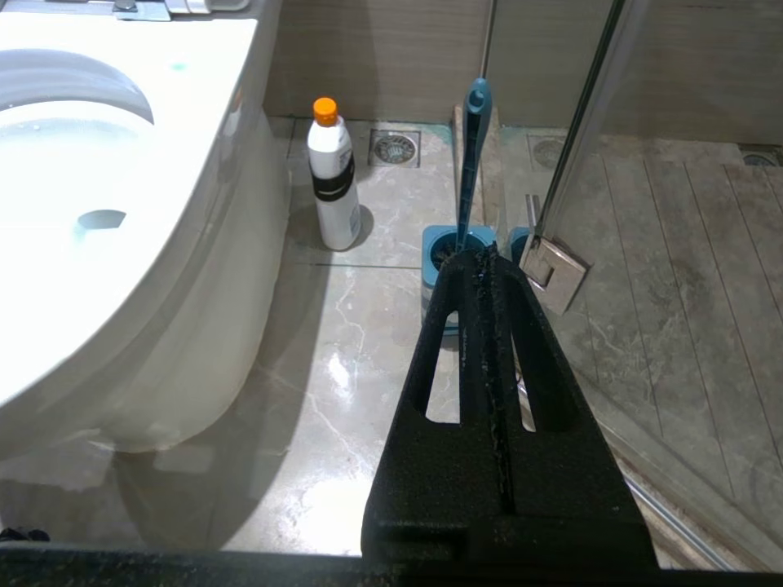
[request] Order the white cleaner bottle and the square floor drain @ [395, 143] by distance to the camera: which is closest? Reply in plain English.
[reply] Looks like the white cleaner bottle.
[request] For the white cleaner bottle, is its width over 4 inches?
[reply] no
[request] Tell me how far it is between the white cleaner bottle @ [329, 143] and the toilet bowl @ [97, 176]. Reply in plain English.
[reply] Just about 10.9 inches.
